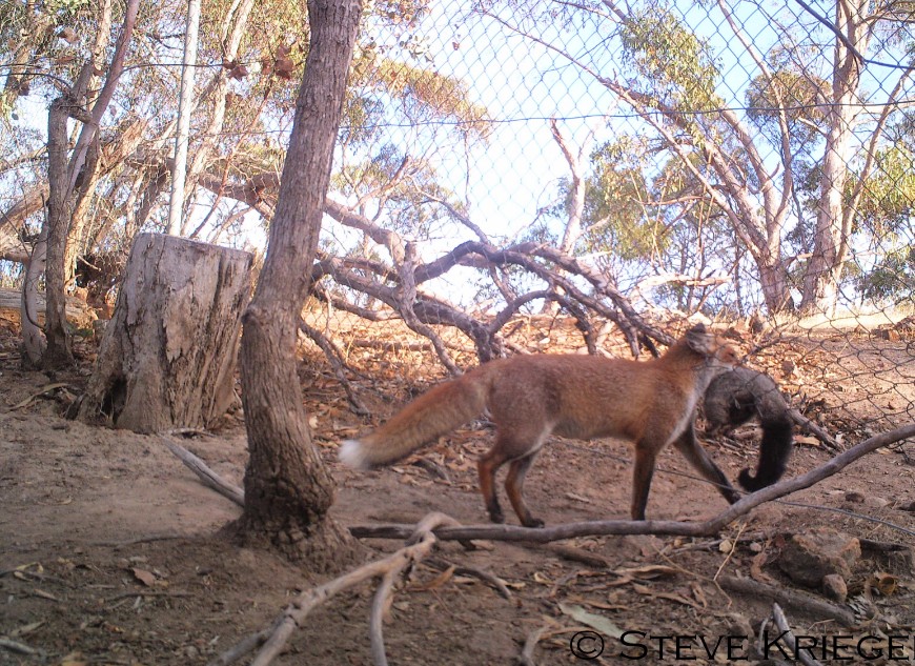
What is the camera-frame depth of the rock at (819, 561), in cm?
318.4
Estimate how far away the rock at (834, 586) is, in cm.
299.4
